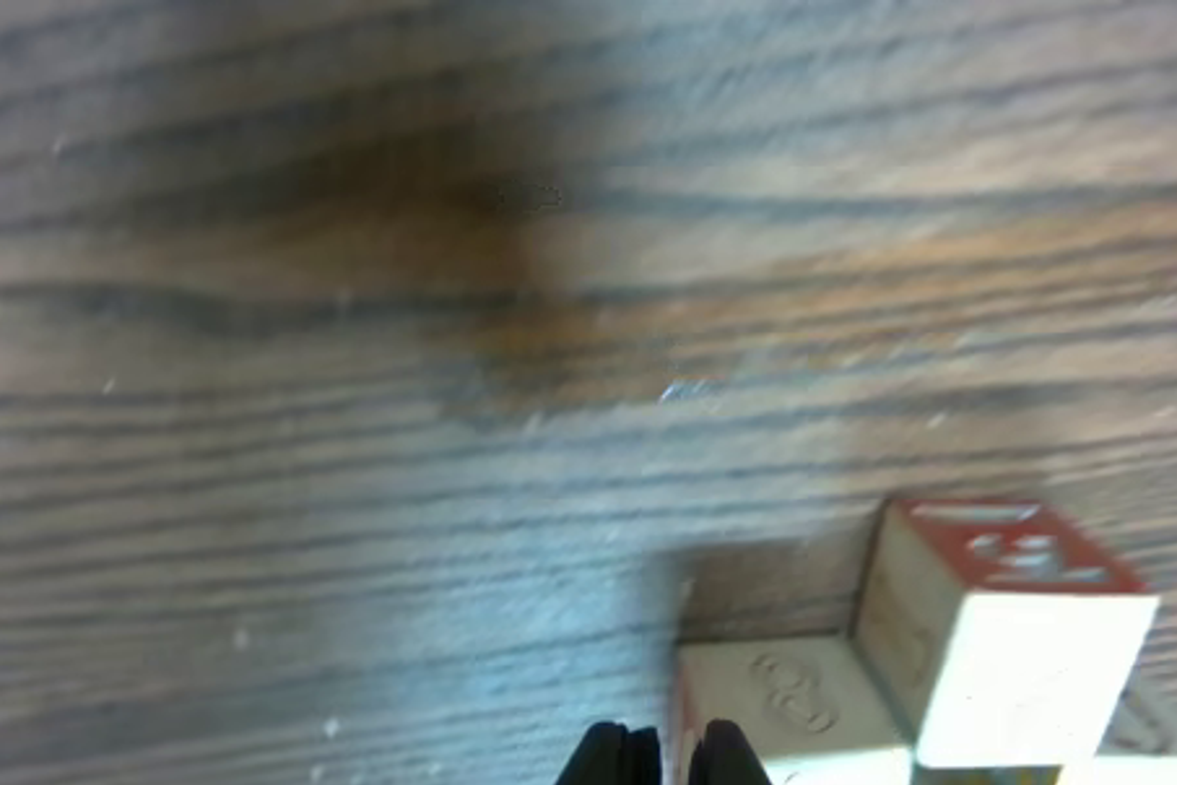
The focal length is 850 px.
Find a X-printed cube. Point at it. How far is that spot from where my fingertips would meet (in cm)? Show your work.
Where the fingertips would meet: at (636, 768), depth ≈ 9.5 cm
X-printed cube: at (1009, 614), depth ≈ 11.6 cm
Forward = object depth - fingertip depth = 11.6 - 9.5 = 2.1 cm
Right of the fingertips ≈ 5.1 cm
Down from the fingertips ≈ -1.4 cm
Total distance = √(forward² + right² + down²) = √(2.1² + 5.1² + (-1.4)²) = 5.7 cm
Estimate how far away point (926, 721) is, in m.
0.122
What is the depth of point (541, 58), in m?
0.106
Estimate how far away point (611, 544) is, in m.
0.137
